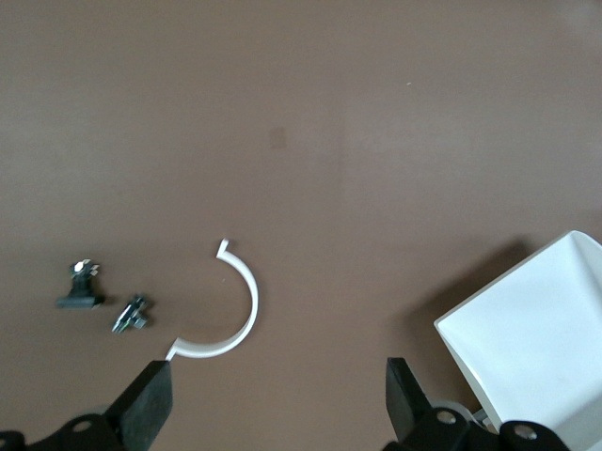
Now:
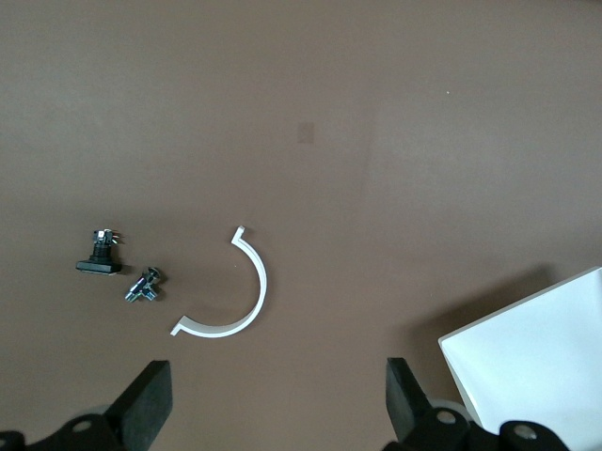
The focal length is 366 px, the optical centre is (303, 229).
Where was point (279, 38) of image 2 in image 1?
[239, 47]
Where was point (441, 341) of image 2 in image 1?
[437, 324]
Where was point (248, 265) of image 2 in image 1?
[237, 277]
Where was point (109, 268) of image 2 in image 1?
[92, 301]
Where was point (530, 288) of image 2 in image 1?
[510, 261]
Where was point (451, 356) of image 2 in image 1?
[447, 336]
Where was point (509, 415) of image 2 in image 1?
[508, 383]
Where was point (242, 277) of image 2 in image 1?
[232, 290]
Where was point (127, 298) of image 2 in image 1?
[115, 329]
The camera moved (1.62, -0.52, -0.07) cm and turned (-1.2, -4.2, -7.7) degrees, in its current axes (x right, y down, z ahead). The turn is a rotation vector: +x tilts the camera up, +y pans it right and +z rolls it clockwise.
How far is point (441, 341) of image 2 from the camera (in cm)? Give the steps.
Match in image 1: (437, 324)
Lens distortion: small
Corrected for the turn = (437, 324) rotated by (1.2, 4.2, 7.7) degrees = (453, 338)
Shift in x = 453 - 441 = 12 px
Pixels from centre = 453 - 303 = 150 px
Depth = (focal length * move right - pixels from centre * move ahead) / shift = (366 * 1.62 - 150 * (-0.07)) / 12 = (592.92 - (-10.5)) / 12 = 603.42 / 12 = 50.3 cm
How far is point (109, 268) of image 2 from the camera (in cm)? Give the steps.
Match in image 1: (92, 301)
Lens distortion: small
Corrected for the turn = (92, 301) rotated by (1.2, 4.2, 7.7) degrees = (120, 265)
Shift in x = 120 - 109 = 11 px
Pixels from centre = 120 - 303 = -183 px
Depth = (focal length * move right - pixels from centre * move ahead) / shift = (366 * 1.62 - (-183) * (-0.07)) / 11 = (592.92 - 12.81) / 11 = 580.11 / 11 = 52.7 cm
